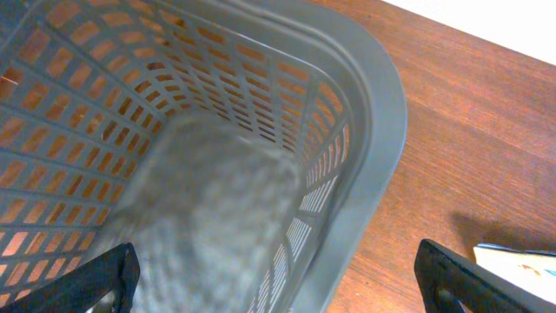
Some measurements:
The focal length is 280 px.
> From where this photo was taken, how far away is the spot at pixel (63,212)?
Roughly 0.32 metres
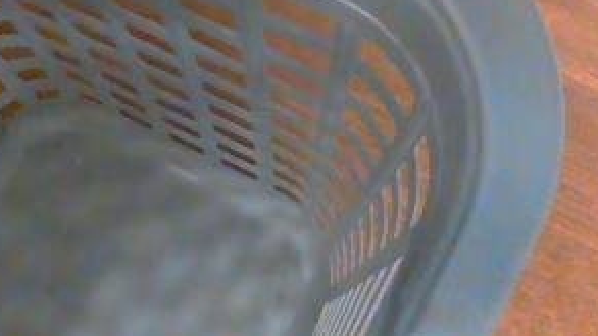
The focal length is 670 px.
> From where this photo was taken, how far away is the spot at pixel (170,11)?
Roughly 0.25 metres
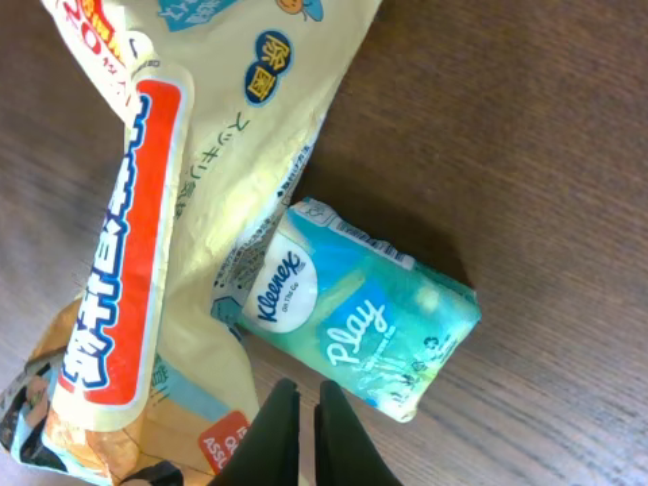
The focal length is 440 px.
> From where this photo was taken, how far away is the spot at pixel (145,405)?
Roughly 0.12 metres
